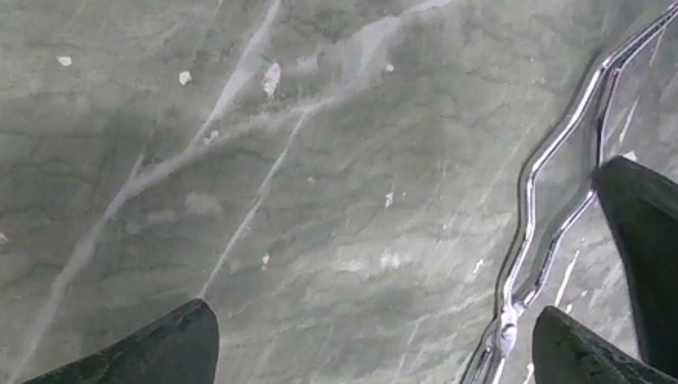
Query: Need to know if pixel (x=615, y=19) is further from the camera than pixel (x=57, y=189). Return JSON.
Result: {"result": true}
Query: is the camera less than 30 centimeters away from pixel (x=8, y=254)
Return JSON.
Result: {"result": true}
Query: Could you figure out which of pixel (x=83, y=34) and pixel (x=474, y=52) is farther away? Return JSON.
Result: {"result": "pixel (x=474, y=52)"}
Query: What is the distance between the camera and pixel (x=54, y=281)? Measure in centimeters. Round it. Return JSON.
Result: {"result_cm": 14}
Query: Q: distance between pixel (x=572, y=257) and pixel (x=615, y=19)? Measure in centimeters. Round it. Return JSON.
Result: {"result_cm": 8}
